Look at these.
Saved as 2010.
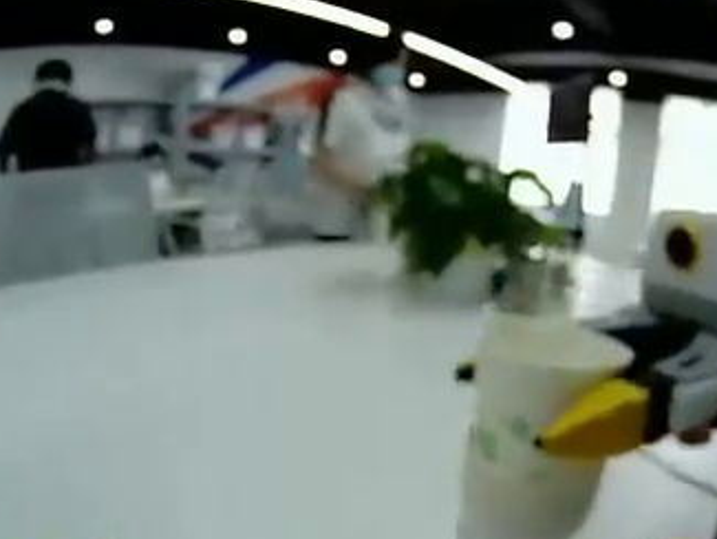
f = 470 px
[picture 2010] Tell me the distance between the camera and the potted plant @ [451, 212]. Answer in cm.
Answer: ~82 cm
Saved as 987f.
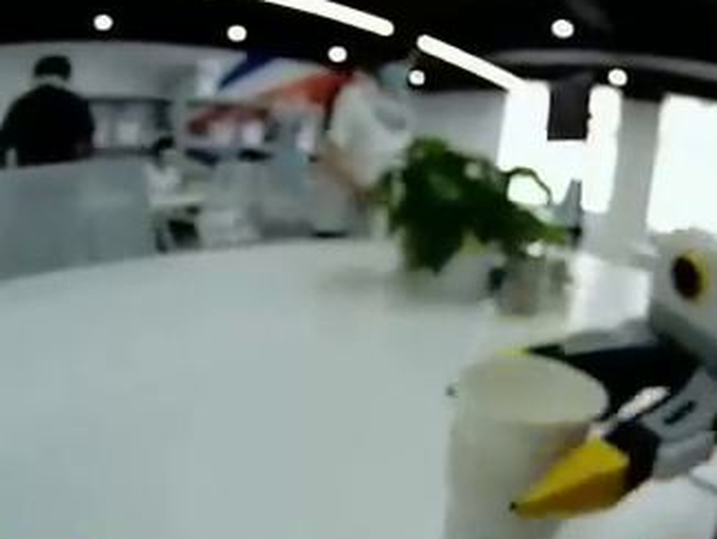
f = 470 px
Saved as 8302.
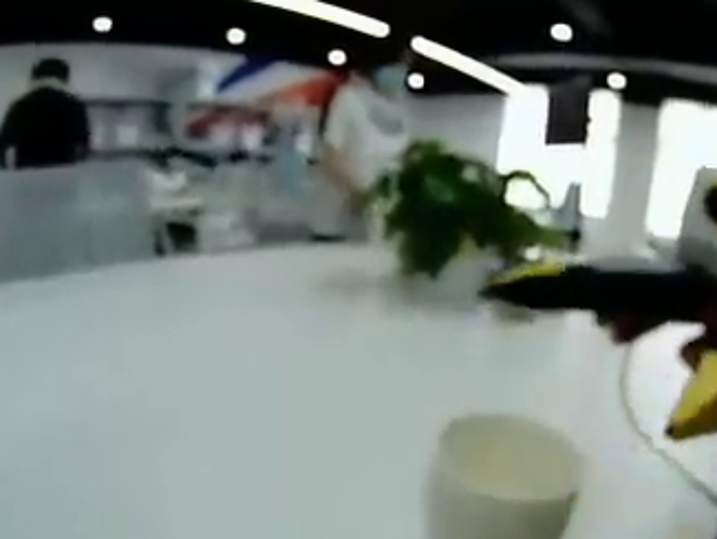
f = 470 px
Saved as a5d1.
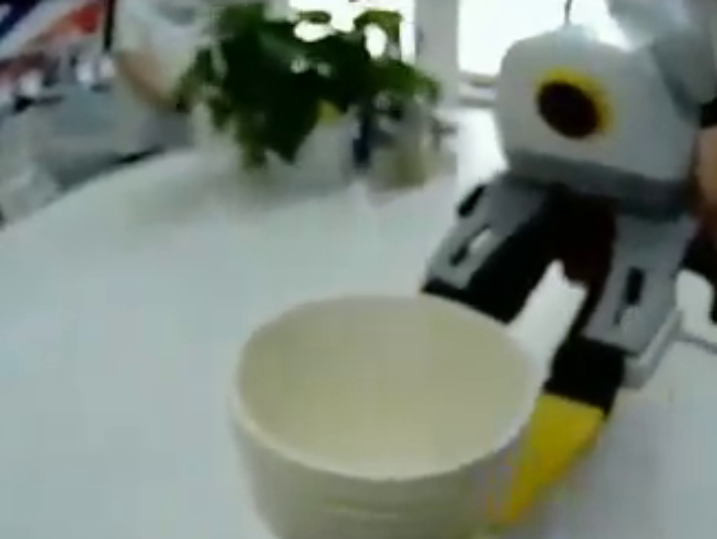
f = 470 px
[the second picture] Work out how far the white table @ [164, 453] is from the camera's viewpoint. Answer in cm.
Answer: ~34 cm
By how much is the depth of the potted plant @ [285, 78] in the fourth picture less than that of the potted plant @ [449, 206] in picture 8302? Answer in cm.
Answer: 20 cm
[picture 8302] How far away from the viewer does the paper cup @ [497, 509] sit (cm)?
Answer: ~17 cm
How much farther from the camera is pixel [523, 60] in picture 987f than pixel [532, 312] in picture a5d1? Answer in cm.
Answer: 447 cm
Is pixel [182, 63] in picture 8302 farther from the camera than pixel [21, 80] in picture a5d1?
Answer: yes
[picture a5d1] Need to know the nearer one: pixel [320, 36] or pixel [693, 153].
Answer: pixel [693, 153]
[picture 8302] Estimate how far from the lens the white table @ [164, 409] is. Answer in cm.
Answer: ~41 cm
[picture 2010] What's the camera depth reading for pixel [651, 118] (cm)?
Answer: ~446 cm
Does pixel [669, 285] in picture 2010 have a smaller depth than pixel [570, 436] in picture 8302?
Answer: yes
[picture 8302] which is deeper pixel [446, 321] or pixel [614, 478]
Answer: pixel [446, 321]
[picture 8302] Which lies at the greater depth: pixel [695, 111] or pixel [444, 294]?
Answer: pixel [695, 111]
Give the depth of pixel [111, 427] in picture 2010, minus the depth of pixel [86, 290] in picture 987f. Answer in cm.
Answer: -41 cm
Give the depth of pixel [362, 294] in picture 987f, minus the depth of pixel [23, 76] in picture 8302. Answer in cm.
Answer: -280 cm
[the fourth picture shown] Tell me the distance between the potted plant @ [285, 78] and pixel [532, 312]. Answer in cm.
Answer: ~43 cm
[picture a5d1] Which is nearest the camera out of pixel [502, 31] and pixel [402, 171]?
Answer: pixel [402, 171]
